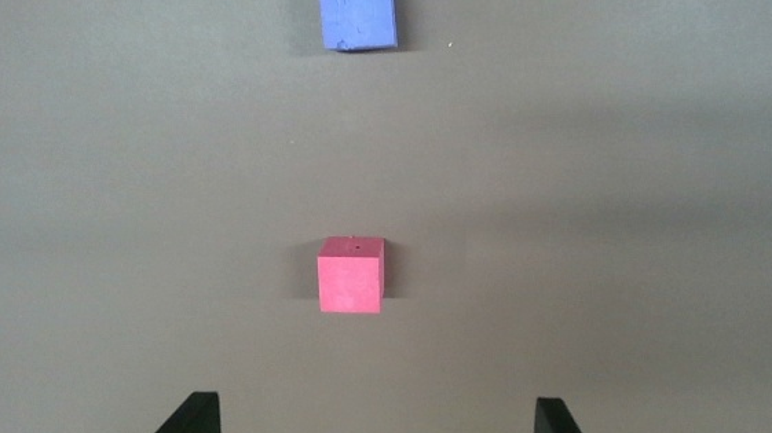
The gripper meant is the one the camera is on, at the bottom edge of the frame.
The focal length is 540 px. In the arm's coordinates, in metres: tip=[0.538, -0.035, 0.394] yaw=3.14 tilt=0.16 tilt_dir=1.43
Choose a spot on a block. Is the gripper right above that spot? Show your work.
Block: at (357, 0)
Spot straight below the gripper: (410, 190)
Gap right in the picture ~ -0.038 m
Gap up in the picture ~ 0.175 m
Picture right, in the arm's axes = (cos(yaw), sin(yaw)) = (cos(3.14), sin(3.14)) = (-1.000, 0.002)
Picture up, in the arm's axes = (-sin(yaw), cos(yaw)) = (-0.002, -1.000)
Move = gap right * picture right + gap up * picture up = -0.038 * (-1.000, 0.002) + 0.175 * (-0.002, -1.000) = (0.038, -0.175) m
Goal = tip + move = (0.538, -0.035) + (0.038, -0.175) = (0.576, -0.210) m
Length of the move = sqrt(0.038**2 + (-0.175)**2) = 0.179 m
Lined up (within 0.02 m)? 0.179 >= 0.02, so no
